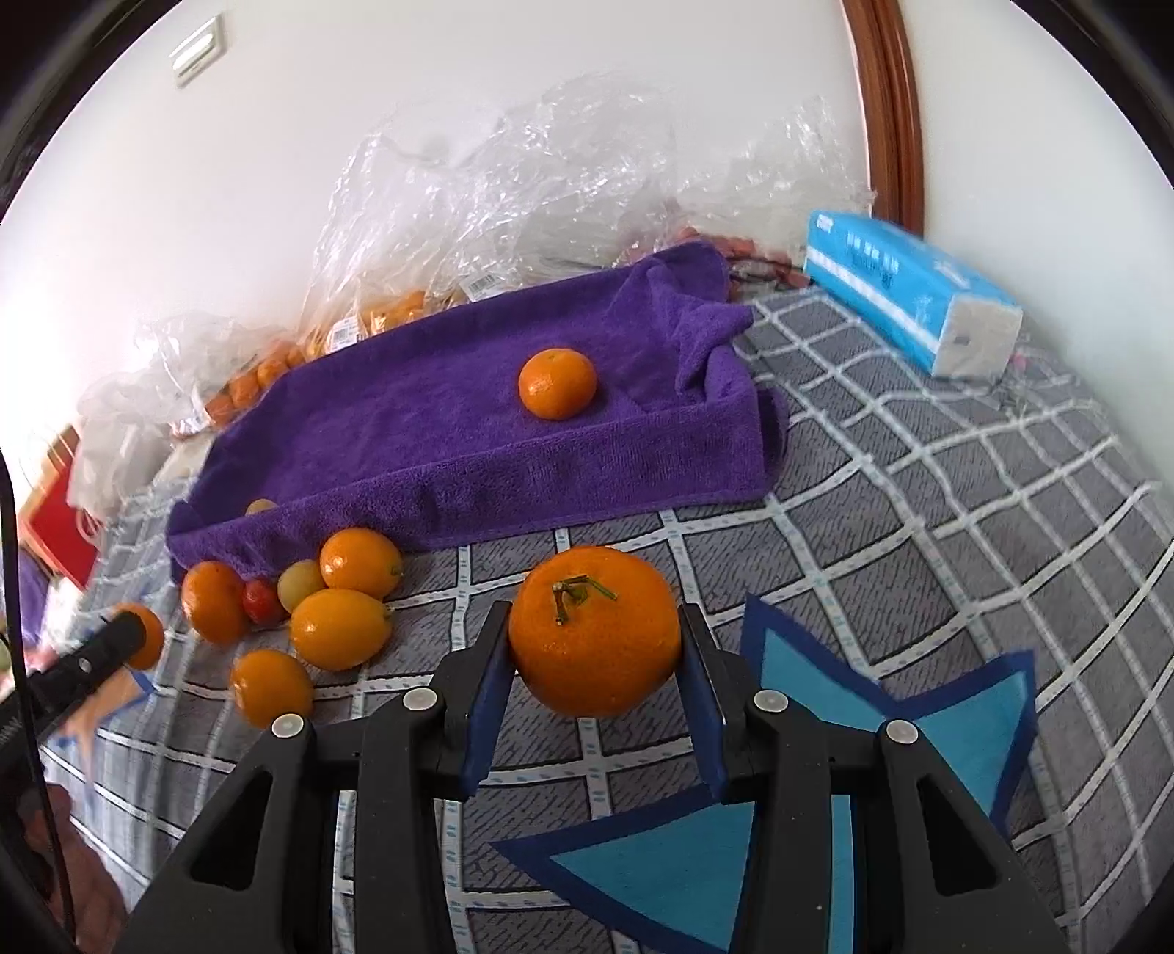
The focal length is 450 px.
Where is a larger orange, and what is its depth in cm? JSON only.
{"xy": [593, 617], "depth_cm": 9.1}
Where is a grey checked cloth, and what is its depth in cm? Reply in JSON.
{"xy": [935, 528], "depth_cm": 13.5}
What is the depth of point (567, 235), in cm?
32.2
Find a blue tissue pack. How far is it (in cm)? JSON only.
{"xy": [955, 323], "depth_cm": 17.1}
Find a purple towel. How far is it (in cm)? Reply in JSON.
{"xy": [409, 435], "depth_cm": 25.1}
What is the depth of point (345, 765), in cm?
6.0
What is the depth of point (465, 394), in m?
0.270
